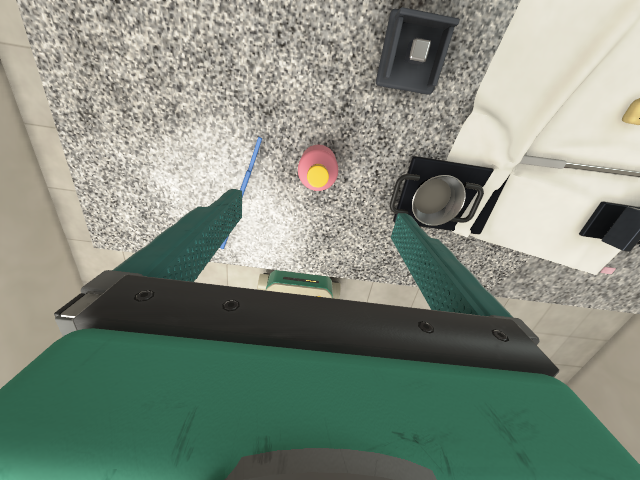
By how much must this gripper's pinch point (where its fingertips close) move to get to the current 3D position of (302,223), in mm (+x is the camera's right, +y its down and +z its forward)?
(-39, -16, 339)

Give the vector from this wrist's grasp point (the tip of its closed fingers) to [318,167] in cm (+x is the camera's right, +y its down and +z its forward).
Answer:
(-0.2, -8.9, 16.6)

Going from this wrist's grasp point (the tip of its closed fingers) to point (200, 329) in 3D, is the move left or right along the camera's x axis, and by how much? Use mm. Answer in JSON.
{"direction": "left", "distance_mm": 30}

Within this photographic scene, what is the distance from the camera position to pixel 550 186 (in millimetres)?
501

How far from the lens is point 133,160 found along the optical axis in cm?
48.5

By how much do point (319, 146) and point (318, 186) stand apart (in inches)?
3.84

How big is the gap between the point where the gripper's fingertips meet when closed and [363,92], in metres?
0.336

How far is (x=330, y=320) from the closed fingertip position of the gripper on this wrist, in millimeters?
143

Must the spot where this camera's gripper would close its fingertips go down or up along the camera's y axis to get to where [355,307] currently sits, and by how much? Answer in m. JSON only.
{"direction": "down", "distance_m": 0.042}

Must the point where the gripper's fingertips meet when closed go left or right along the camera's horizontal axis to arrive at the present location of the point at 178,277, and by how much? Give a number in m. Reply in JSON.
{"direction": "left", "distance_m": 0.063}

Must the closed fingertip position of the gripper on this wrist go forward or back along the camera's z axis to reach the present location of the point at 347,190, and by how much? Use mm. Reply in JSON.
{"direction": "forward", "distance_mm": 305}

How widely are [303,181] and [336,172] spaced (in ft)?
0.190

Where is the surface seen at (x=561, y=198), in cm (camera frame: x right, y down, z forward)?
(50.9, -8.7, 51.7)

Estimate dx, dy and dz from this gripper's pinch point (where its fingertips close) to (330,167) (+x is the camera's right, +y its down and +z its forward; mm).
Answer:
(17, -97, 194)

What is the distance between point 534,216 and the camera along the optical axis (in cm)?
53.8

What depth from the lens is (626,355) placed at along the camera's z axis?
1.664 m

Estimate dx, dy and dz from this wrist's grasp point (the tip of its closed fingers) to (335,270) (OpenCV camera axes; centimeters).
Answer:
(3.8, 9.6, 39.7)

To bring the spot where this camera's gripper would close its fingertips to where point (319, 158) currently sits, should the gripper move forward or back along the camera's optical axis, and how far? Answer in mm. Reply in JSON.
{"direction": "forward", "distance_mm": 189}

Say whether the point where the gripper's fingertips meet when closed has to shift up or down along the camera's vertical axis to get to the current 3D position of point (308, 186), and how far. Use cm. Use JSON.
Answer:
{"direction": "up", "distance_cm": 7.1}

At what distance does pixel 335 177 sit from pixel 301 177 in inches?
2.27
